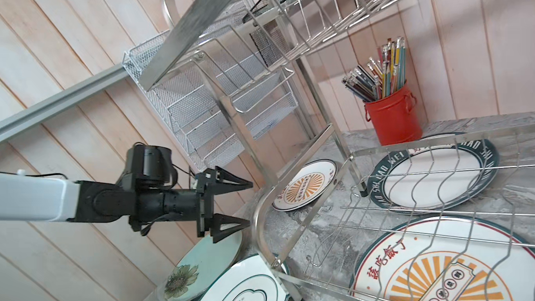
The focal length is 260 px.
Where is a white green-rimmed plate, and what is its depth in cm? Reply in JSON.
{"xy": [443, 281], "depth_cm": 29.4}
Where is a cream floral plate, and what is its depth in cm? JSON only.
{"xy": [315, 175], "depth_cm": 66.7}
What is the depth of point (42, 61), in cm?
56.3
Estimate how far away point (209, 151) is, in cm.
68.3
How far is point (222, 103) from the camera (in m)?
0.303
